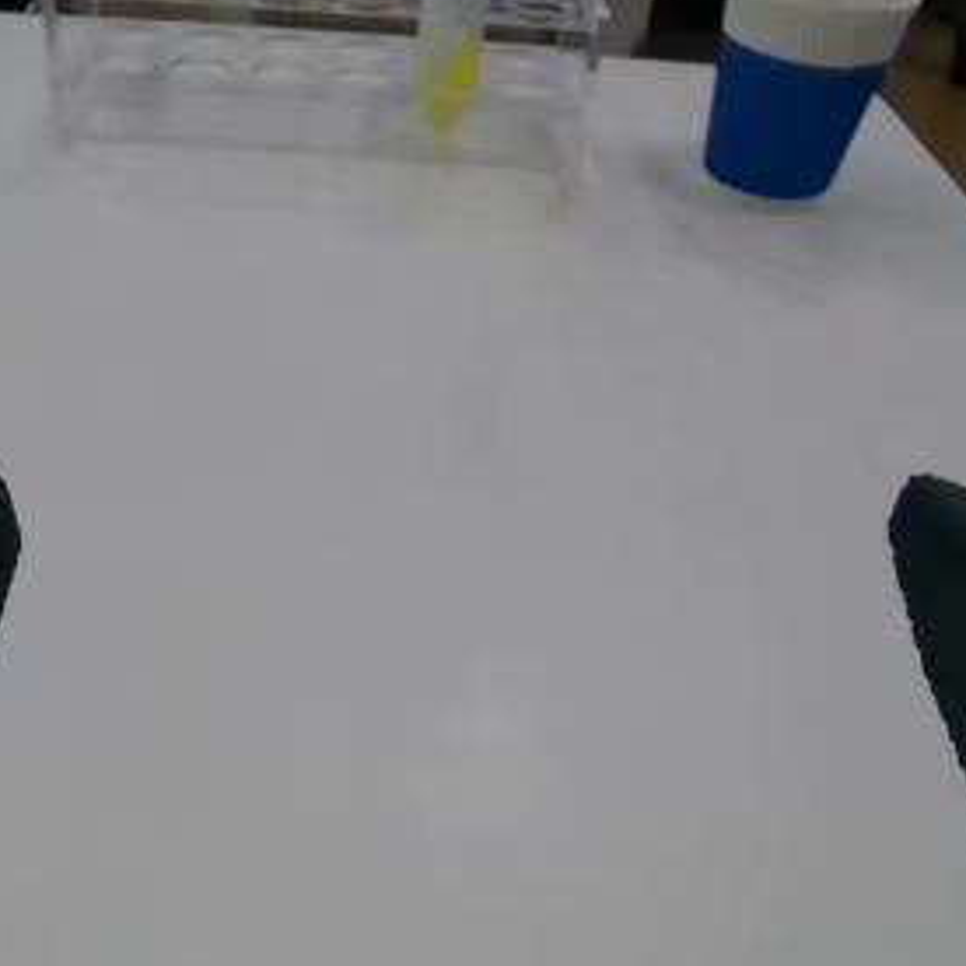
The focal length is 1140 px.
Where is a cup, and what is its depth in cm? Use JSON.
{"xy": [817, 15], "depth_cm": 45.4}
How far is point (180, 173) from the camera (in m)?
0.498
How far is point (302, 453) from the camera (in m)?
0.362
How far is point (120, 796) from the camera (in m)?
0.265
